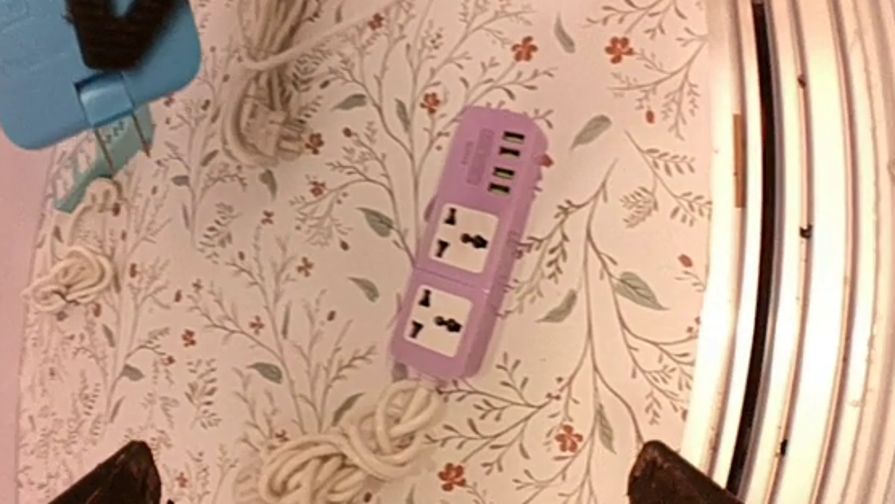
Query: Which horizontal direction in the frame leads the purple power strip to the floral table cover at (242, 332)?
Result: left
Query: Should the floral table cover at (242, 332) go down or up in the frame in order to reach the purple power strip?
Result: up
